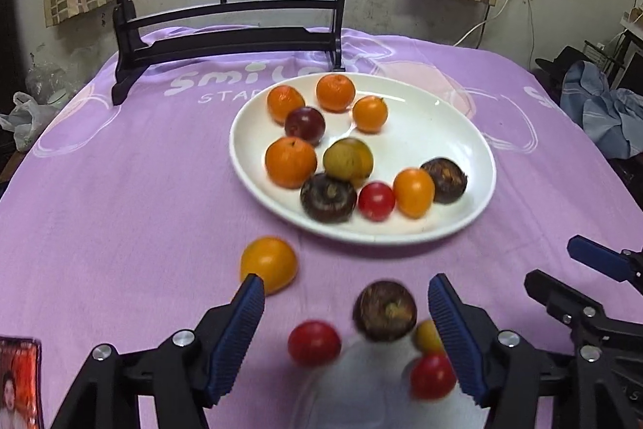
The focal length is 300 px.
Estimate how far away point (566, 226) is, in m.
0.27
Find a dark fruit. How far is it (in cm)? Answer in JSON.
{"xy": [383, 313], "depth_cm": 17.7}
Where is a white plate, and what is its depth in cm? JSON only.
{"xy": [424, 128], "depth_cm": 34.0}
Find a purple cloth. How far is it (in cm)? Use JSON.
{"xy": [121, 229], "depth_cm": 20.7}
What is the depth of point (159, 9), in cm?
75.1
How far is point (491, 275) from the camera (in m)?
0.23
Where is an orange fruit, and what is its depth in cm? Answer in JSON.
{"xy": [291, 159], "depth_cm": 23.4}
